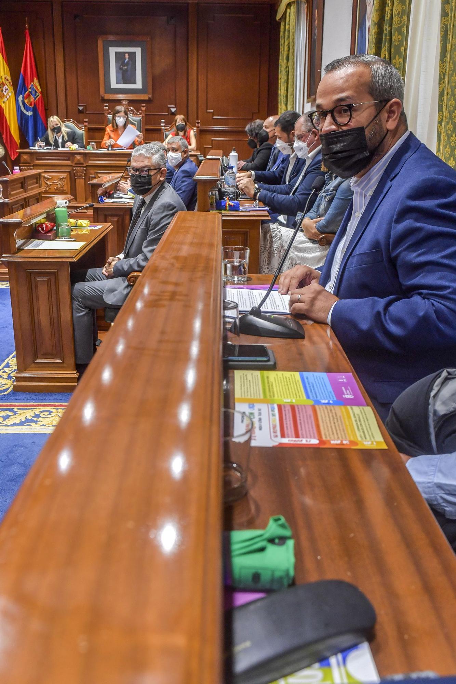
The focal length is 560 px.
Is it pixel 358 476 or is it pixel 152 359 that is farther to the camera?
pixel 358 476

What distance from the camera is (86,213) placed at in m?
6.21

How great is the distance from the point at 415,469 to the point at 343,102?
1.12 meters

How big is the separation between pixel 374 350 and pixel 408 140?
64cm

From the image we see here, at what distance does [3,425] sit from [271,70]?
9.22 meters

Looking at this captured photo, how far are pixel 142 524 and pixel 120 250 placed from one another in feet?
17.3

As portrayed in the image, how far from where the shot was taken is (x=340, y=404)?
3.82 feet

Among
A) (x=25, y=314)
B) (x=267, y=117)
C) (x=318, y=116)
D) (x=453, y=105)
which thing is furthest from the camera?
(x=267, y=117)

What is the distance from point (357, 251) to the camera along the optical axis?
1661 millimetres

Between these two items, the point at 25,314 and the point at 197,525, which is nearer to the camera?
the point at 197,525

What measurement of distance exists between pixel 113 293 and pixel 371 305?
2.13 m

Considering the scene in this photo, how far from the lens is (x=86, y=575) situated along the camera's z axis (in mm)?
350

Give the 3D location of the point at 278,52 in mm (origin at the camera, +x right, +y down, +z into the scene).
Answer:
(898, -5159, 10055)

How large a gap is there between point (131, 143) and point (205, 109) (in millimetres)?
2496

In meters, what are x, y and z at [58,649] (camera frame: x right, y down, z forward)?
(-0.09, 0.17, 0.30)

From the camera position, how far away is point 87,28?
984 centimetres

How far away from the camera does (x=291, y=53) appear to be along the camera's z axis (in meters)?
8.54

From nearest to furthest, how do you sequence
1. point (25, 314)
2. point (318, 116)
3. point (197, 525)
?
point (197, 525), point (318, 116), point (25, 314)

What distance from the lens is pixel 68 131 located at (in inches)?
341

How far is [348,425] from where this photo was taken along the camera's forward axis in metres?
1.09

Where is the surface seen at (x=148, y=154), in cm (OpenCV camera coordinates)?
(-50, -118, 356)

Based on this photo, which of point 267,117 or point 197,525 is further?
point 267,117

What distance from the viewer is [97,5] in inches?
381
